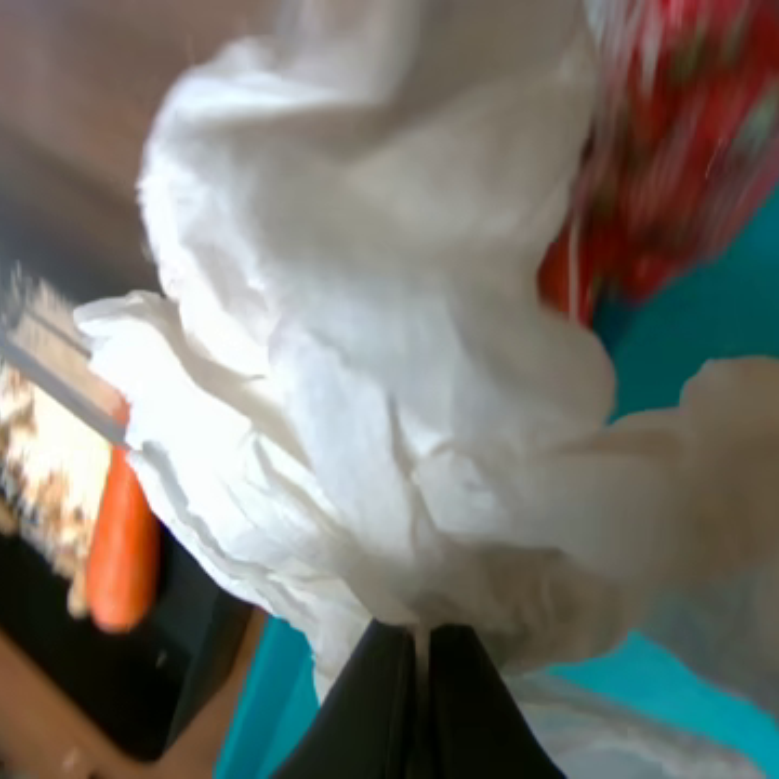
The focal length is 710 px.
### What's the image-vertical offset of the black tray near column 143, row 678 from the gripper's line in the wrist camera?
Down by 19.9 cm

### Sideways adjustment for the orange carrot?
Left by 12.9 cm

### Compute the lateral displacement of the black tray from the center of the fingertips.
Left by 13.3 cm

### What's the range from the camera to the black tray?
33.5 cm

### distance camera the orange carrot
30.5 cm

